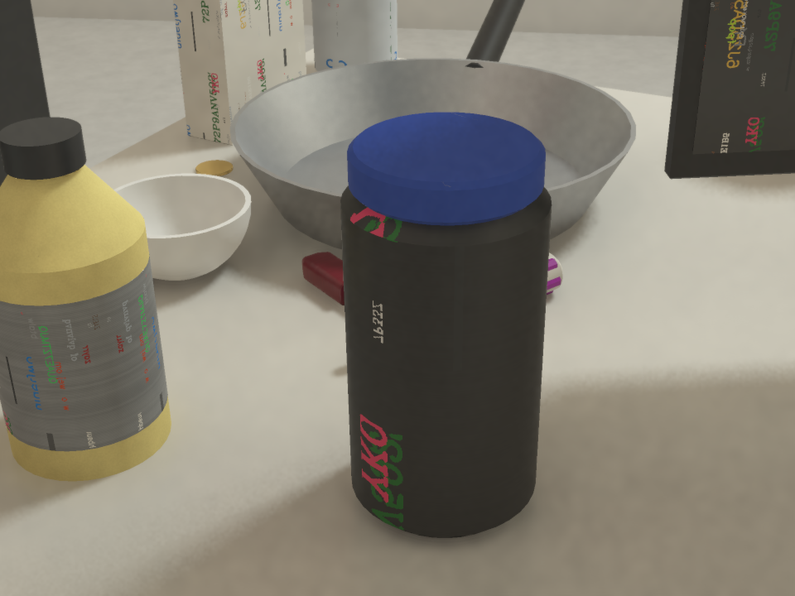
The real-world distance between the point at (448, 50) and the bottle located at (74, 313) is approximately 3626 millimeters.
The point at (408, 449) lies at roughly 409 millimeters from the camera.
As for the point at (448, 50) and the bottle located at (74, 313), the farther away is the point at (448, 50).
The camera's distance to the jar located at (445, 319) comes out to 379 millimeters.
